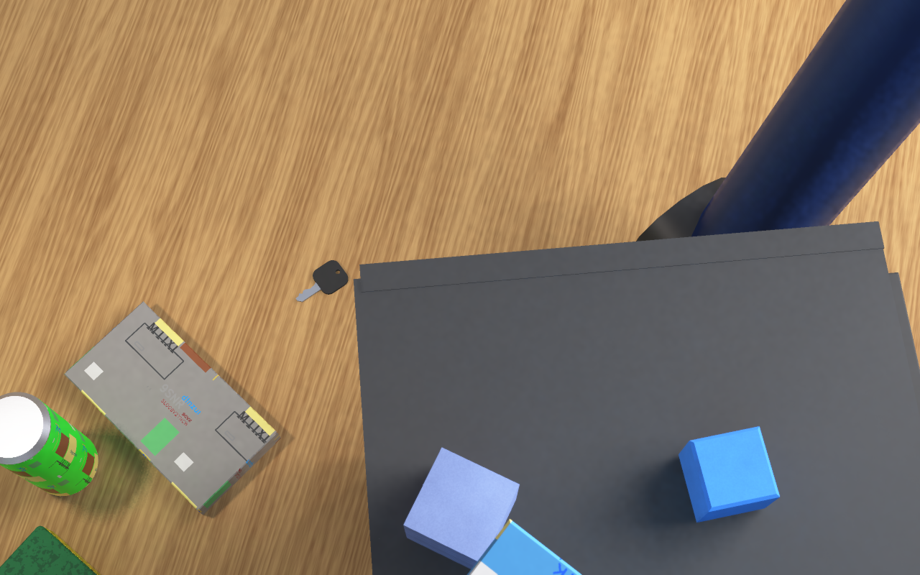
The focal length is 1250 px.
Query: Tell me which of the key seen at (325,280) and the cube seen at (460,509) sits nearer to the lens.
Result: cube
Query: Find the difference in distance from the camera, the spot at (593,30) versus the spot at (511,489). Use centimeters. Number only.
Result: 61.2
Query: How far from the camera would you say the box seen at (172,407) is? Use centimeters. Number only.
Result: 101.2
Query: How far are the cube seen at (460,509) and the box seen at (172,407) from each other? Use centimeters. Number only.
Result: 52.7
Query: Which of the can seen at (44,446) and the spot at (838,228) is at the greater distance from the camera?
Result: can seen at (44,446)
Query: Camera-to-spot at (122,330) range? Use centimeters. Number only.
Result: 103.4
